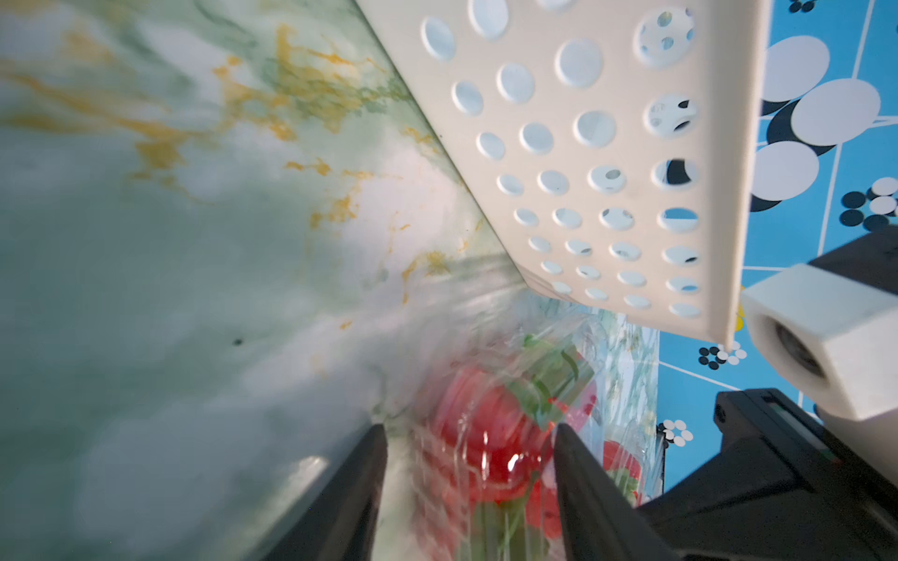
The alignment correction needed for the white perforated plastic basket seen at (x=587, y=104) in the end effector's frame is 3 cm to the right and 9 cm up.
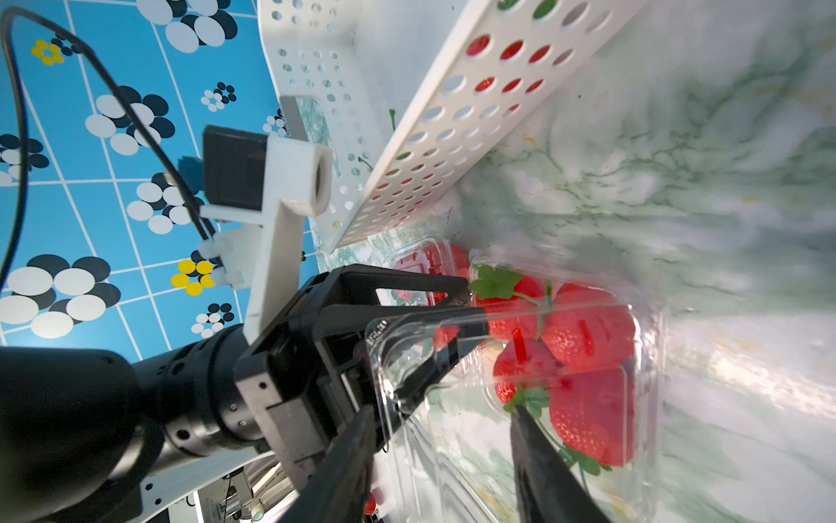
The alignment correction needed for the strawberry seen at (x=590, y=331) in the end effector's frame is 7 cm to the right and 0 cm up.
